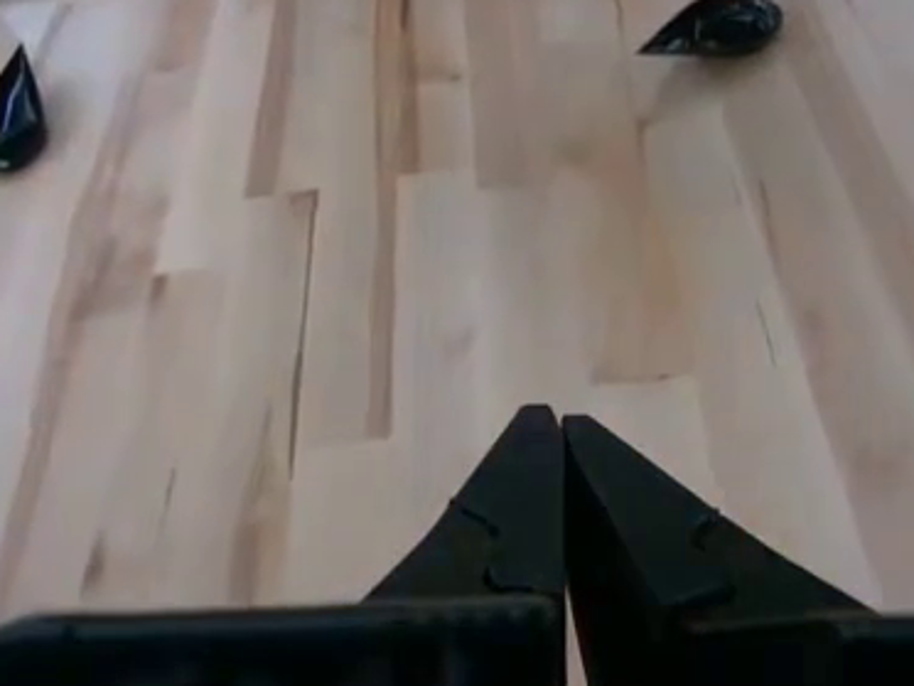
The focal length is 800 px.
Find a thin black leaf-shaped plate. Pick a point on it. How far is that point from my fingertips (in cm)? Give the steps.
Where the fingertips would meet: pixel (569, 446), depth ≈ 11.0 cm
Thin black leaf-shaped plate: pixel (726, 25), depth ≈ 43.4 cm
Ahead = object depth − fingertip depth = 43.4 − 11.0 = 32.4 cm
Right of the fingertips ≈ 11.6 cm
Down from the fingertips ≈ -17.3 cm
Total distance = √(ahead² + right² + down²) = √(32.4² + 11.6² + (-17.3)²) = 38.5 cm
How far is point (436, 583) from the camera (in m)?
0.062
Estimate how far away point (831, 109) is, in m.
0.411
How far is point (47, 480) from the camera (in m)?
0.356
